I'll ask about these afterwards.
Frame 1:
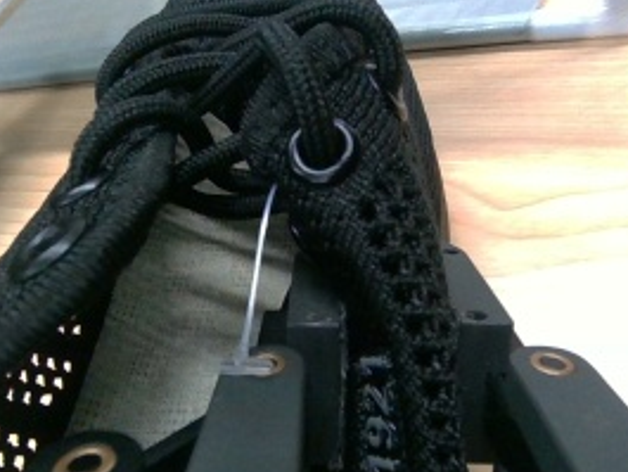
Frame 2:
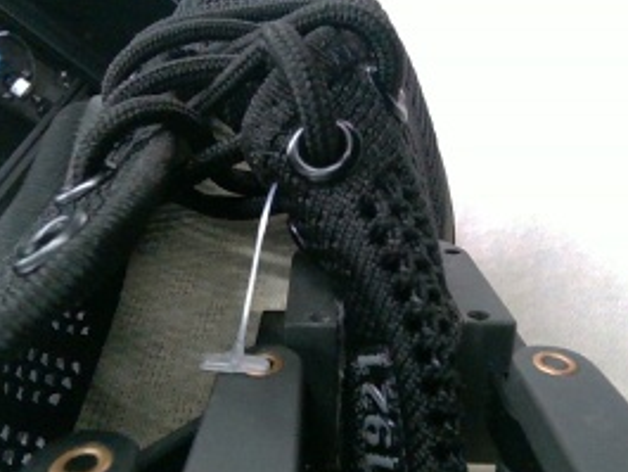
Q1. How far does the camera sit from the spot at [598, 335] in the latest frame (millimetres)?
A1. 325mm

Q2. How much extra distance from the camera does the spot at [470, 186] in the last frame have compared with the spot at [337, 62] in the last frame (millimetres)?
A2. 419mm

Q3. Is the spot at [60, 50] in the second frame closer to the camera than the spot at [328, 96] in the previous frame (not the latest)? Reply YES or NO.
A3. NO

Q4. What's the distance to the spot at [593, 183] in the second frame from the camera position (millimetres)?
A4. 396mm

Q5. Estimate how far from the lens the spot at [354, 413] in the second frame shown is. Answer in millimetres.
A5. 76mm

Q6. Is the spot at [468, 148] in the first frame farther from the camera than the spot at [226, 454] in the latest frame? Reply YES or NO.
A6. YES

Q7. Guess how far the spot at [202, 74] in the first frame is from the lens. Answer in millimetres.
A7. 93mm

